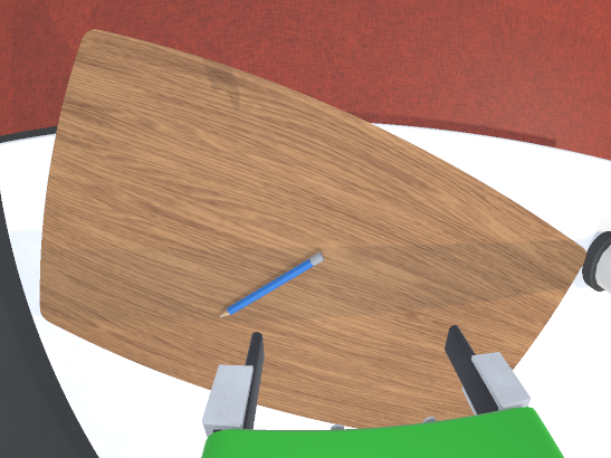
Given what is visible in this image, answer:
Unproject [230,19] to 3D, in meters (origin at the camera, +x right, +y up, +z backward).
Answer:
(-0.202, 0.574, -0.828)

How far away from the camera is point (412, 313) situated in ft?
1.32

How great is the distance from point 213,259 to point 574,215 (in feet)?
1.50

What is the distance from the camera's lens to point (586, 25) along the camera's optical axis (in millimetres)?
810

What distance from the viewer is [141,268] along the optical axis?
37.3 cm

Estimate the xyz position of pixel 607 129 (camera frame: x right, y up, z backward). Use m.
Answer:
(1.126, 0.387, -0.935)

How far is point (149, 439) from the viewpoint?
0.48m

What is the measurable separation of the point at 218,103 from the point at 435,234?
265 millimetres

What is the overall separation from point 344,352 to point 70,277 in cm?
36.3

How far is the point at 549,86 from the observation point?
0.89 metres

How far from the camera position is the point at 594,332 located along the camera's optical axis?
0.44 m

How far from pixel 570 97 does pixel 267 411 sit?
1.28m

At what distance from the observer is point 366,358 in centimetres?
42.3

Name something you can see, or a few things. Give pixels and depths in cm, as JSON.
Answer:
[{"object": "pencil", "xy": [274, 284], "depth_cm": 37.3}]

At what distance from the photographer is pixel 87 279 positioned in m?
0.38
